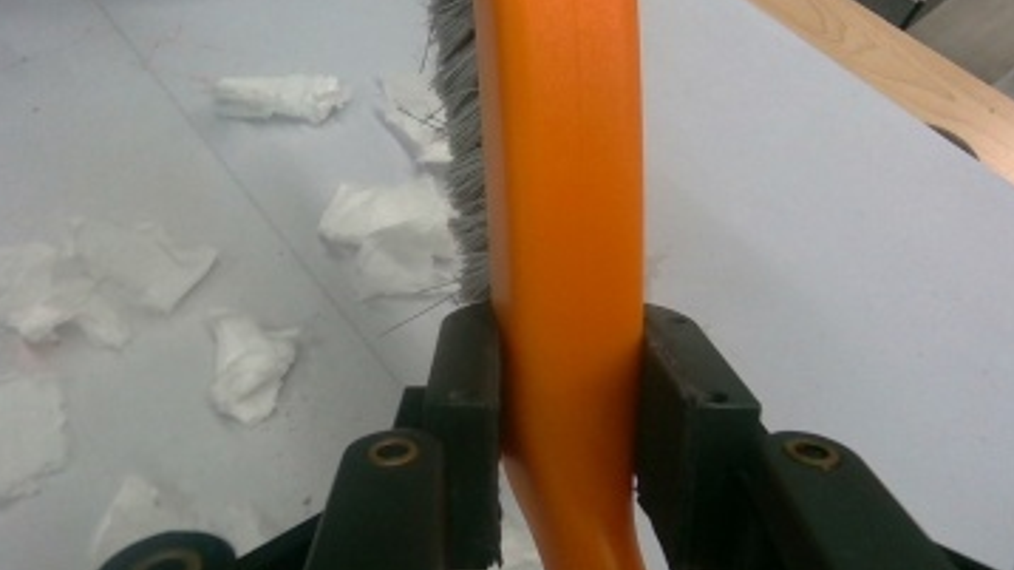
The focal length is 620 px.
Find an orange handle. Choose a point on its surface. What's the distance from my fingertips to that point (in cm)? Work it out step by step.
Where the fingertips would meet: at (557, 355), depth: about 11.2 cm
Orange handle: at (556, 29), depth: about 8.3 cm
Ahead = object depth - fingertip depth = 8.3 - 11.2 = -2.9 cm
Right of the fingertips: about -0.2 cm
Down from the fingertips: about -4.6 cm
Straight-line distance = sqrt(ahead^2 + right^2 + down^2) = sqrt((-2.9)^2 + (-0.2)^2 + (-4.6)^2) = 5.4 cm
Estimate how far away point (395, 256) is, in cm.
23.7
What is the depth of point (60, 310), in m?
0.220
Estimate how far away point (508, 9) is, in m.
0.083
